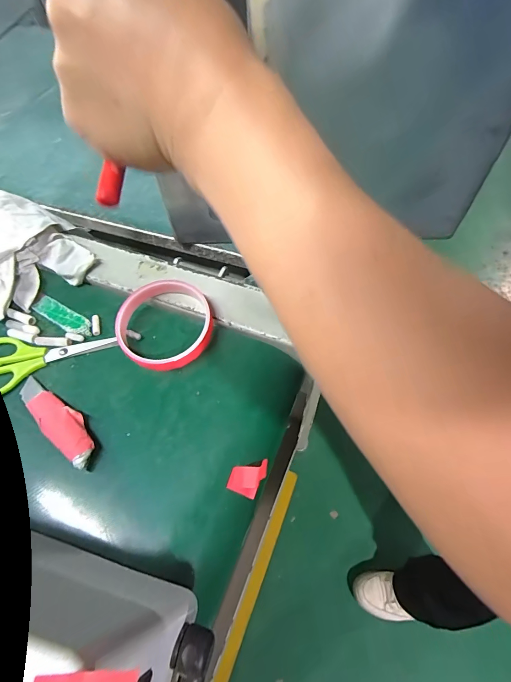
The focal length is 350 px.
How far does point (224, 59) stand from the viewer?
0.115 metres

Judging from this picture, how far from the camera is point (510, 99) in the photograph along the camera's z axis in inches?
10.37

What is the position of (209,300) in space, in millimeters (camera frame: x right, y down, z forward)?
(-44, -39, 335)

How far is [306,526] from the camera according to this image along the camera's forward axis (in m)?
0.903

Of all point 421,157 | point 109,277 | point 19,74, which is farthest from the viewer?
point 19,74

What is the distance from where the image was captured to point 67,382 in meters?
0.309

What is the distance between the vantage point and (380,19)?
0.229 metres

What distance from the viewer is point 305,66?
0.248m

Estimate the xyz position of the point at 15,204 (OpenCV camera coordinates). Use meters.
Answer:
(-0.262, -0.149, 0.383)

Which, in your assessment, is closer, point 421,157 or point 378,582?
point 421,157

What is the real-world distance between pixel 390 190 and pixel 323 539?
86.1 cm

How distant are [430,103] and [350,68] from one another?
0.231 ft

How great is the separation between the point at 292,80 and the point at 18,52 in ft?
2.515

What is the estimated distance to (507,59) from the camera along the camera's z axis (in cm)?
24.6

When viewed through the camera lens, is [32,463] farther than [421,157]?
No

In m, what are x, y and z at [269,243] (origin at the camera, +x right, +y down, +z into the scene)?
(0.004, -0.031, 0.111)

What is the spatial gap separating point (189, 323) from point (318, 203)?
241mm

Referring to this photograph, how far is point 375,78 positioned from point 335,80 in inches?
1.17

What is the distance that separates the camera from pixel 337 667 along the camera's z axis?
85.3 cm

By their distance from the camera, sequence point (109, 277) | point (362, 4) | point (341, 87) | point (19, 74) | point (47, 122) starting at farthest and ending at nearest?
point (19, 74) > point (47, 122) > point (109, 277) > point (341, 87) > point (362, 4)

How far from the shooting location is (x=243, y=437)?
0.910ft

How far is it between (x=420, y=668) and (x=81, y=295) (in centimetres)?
115.9
